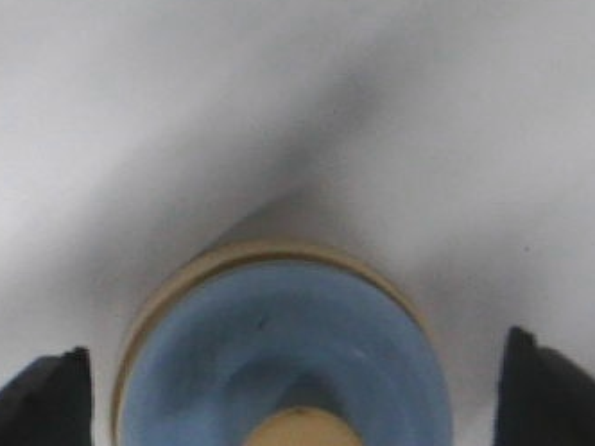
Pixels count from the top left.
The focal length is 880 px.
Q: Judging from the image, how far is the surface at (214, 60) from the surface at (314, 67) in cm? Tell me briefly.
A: Just about 2 centimeters.
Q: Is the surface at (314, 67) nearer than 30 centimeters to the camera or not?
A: yes
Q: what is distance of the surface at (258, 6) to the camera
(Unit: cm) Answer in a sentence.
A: It's about 16 centimeters away.
